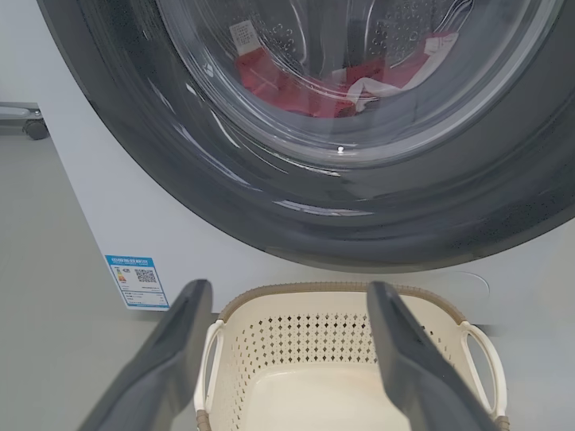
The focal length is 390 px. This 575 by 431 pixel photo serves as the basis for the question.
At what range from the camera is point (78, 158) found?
422mm

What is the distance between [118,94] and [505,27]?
1.099ft

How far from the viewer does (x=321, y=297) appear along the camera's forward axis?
46.0 centimetres

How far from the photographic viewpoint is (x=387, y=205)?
375 millimetres

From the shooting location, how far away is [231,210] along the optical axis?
37.1cm

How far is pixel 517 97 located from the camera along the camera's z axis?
320 millimetres

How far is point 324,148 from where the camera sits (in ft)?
1.29

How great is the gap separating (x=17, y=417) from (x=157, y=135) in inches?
15.91

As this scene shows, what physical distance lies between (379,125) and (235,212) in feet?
0.55

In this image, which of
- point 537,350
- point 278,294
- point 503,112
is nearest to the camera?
point 503,112

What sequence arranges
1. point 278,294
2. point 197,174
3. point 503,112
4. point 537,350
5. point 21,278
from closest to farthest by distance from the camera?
point 503,112
point 197,174
point 278,294
point 537,350
point 21,278

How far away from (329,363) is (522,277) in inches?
10.76

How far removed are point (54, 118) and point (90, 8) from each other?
12.8cm

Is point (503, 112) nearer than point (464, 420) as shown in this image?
No

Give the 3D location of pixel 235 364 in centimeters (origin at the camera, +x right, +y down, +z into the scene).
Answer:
(-6.0, 17.3, 43.5)

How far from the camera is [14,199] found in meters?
0.86

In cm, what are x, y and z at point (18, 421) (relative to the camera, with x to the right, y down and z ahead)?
(-33.5, 25.6, 45.5)

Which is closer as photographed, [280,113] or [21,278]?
[280,113]

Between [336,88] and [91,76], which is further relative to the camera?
[336,88]

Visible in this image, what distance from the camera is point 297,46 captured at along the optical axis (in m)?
0.42

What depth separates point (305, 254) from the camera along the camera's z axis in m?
0.35

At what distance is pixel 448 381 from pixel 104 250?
50.8 cm

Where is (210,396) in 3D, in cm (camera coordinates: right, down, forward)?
(-7.1, 16.8, 34.4)
